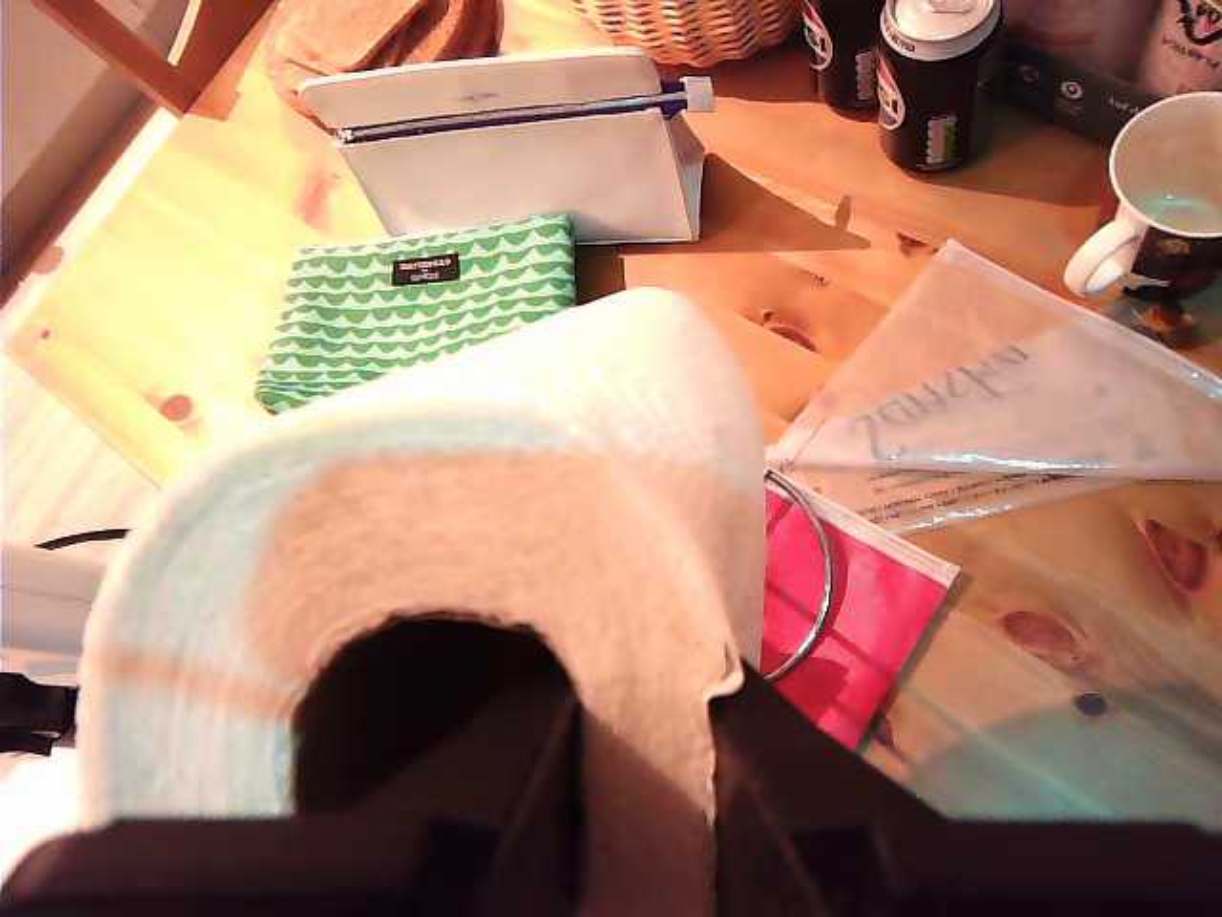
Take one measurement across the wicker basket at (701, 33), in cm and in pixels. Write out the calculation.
Actual size ≈ 12.2 cm
Opposite edges: (608, 33), (787, 33)
Size in the image = 787 − 608 = 179 px
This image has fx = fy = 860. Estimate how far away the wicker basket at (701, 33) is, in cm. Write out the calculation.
Distance = focal length × actual size ÷ size in the image = 860 × 12.2 ÷ 179 = 58.6 cm
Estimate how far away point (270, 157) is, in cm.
72.4
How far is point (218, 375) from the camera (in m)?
0.667
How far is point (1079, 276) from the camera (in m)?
0.451
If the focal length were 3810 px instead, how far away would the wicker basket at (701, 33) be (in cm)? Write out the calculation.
Distance = focal length × actual size ÷ size in the image = 3810 × 12.2 ÷ 179 = 259.7 cm
